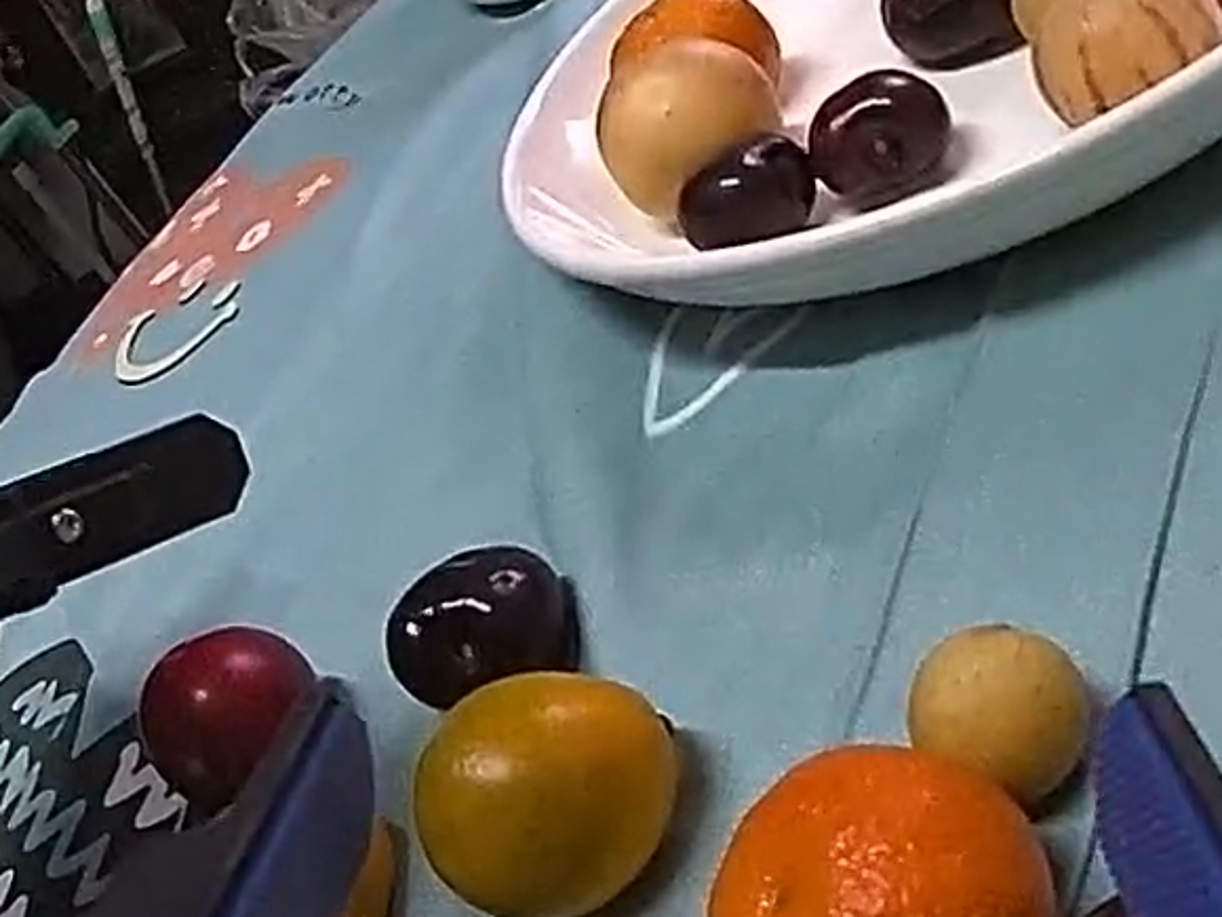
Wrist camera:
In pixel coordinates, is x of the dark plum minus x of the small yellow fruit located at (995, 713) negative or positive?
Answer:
negative
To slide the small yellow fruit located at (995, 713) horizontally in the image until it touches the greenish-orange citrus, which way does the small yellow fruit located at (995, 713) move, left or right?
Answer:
left
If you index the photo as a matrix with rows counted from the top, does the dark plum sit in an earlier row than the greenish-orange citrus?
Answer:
yes
